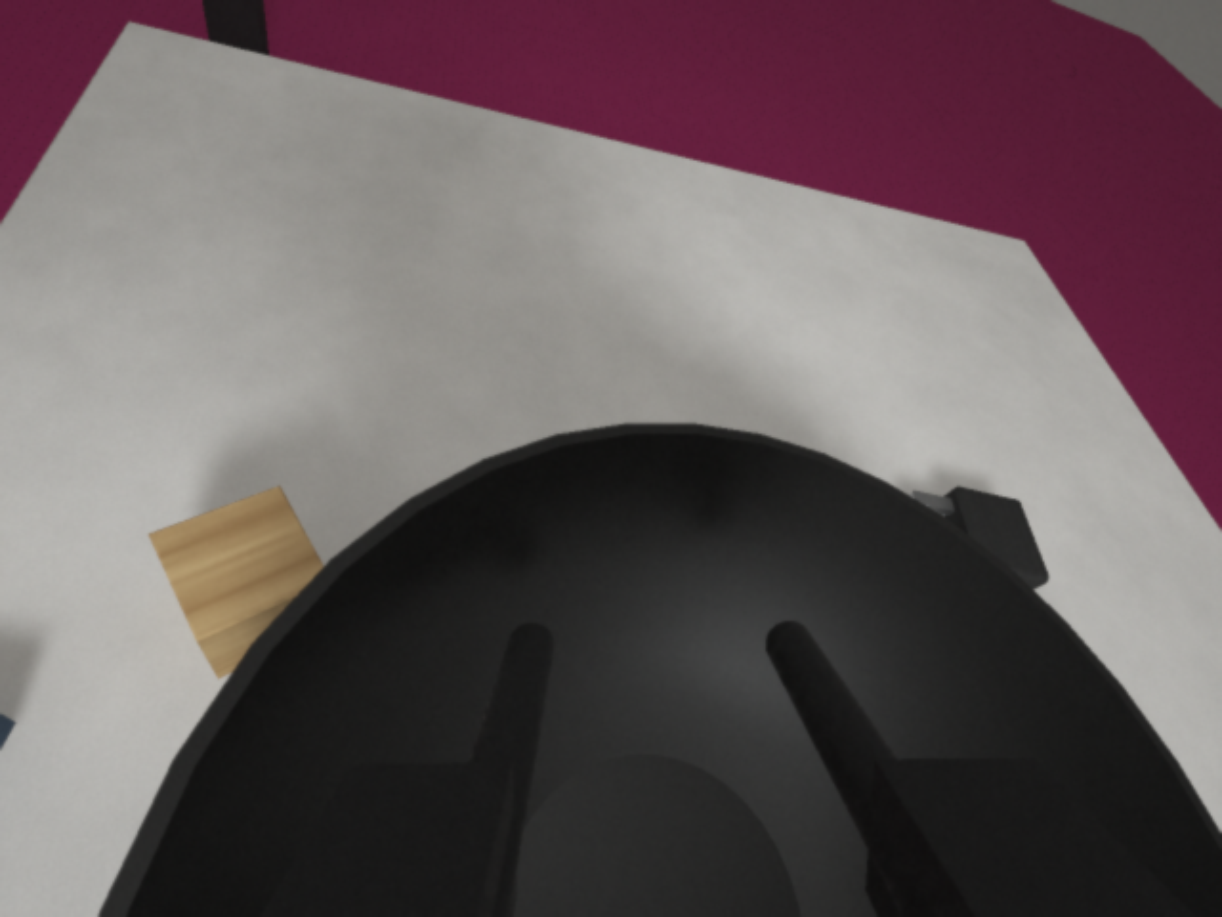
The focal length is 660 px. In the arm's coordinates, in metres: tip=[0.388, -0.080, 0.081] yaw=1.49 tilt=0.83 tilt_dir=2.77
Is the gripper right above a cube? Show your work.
Cube: pixel (235, 572)
Going straight down, the gripper lands at: (577, 717)
Error right in the picture ~ -0.087 m
Error up in the picture ~ 0.021 m
Picture right, in the arm's axes = (cos(yaw), sin(yaw)) = (cos(1.49), sin(1.49)) = (0.081, 0.997)
Picture up, in the arm's axes = (-sin(yaw), cos(yaw)) = (-0.997, 0.081)
Move = error right * picture right + error up * picture up = -0.087 * (0.081, 0.997) + 0.021 * (-0.997, 0.081) = (-0.028, -0.085) m
Goal = tip + move = (0.388, -0.080) + (-0.028, -0.085) = (0.360, -0.165) m
Distance to move = sqrt((-0.028)**2 + (-0.085)**2) = 0.089 m
Lined up (within 0.02 m)? 0.089 >= 0.02, so no
